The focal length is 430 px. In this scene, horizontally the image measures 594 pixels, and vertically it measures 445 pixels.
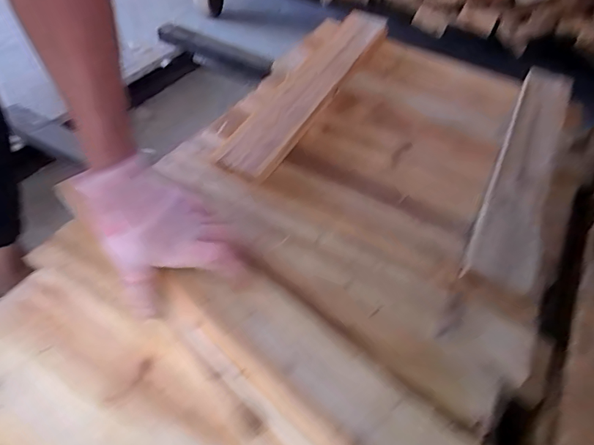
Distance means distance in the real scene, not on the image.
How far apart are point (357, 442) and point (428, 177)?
1.269 ft

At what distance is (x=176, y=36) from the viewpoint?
1.07 meters

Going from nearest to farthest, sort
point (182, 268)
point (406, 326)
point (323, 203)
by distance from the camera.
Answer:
point (182, 268) → point (406, 326) → point (323, 203)

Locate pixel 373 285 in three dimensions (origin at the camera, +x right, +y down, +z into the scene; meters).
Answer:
(0.084, 0.069, 0.468)

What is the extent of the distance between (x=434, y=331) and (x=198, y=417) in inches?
9.36

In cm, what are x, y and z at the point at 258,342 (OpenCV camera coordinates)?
(-3.4, 10.4, 37.0)

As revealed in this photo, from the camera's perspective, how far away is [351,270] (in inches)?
18.94

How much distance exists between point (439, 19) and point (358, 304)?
741mm

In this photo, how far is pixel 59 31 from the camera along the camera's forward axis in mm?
314

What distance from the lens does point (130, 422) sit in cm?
36.9

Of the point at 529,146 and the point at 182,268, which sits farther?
the point at 529,146

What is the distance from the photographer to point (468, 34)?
85.3cm

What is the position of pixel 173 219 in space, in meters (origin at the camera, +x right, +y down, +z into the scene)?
(-0.111, -0.003, 0.384)

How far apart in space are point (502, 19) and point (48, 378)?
966mm

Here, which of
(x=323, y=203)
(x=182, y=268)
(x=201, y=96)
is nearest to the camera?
(x=182, y=268)

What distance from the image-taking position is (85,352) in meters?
0.41

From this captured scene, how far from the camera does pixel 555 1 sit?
2.441ft

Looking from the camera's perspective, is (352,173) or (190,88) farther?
(190,88)

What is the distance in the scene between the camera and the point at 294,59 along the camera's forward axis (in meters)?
0.75

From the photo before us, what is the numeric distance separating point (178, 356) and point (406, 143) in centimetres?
41.4

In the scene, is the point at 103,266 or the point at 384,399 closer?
the point at 384,399

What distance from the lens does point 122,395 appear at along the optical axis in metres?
0.39

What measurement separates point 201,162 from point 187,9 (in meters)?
0.92
